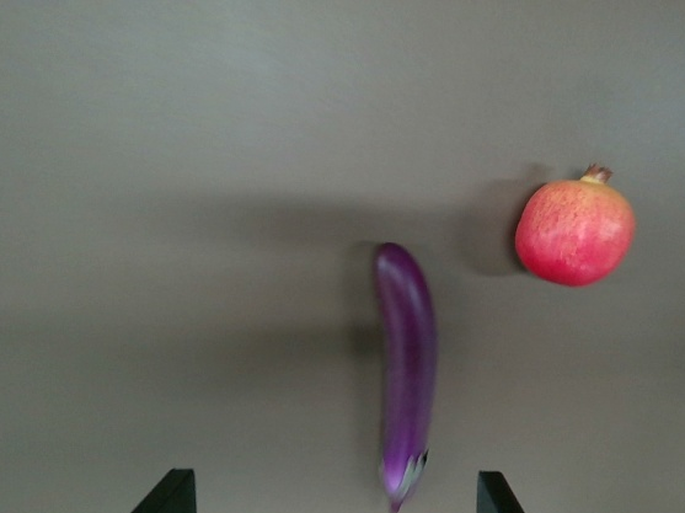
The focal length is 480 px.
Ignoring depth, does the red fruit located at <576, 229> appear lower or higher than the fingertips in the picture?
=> The red fruit located at <576, 229> is higher in the picture.
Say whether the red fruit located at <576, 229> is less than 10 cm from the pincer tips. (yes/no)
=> No
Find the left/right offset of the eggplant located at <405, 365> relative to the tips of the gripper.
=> The left-right offset of the eggplant located at <405, 365> with respect to the end effector is 3.9 cm right.
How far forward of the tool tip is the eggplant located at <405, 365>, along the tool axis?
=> The axial distance from the jaws to the eggplant located at <405, 365> is 20.2 cm.
